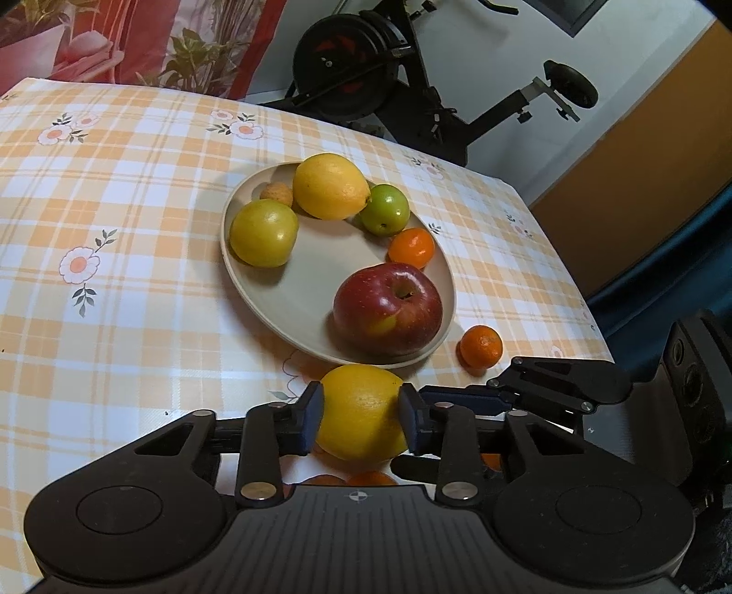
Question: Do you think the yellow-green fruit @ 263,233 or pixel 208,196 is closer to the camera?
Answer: The yellow-green fruit @ 263,233 is nearer the lens.

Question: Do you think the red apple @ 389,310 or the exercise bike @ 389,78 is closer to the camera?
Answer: The red apple is nearer the lens.

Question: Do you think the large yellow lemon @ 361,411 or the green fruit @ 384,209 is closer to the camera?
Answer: The large yellow lemon is nearer the lens.

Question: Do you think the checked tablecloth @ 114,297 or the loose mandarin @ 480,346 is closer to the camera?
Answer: The checked tablecloth is nearer the lens.

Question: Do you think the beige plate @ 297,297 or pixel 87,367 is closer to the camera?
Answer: Pixel 87,367 is nearer the lens.

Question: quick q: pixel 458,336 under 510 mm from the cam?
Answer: Yes

